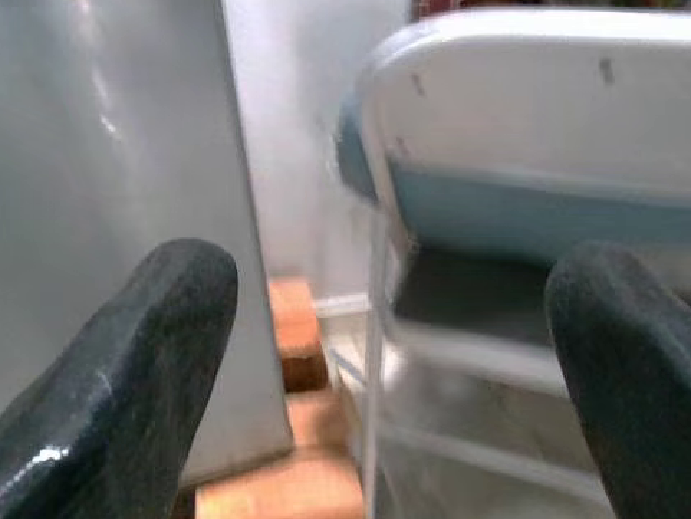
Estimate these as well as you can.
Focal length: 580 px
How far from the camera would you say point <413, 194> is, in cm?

63.6 centimetres, roughly.

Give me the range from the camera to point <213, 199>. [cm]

It's roughly 54.1 centimetres from the lens.

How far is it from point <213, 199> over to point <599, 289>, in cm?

Just about 48.5 centimetres.

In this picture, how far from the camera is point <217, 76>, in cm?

About 48.2 centimetres from the camera.

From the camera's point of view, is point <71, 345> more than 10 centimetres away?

nope

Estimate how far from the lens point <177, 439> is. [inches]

Looks like 3.2 inches.

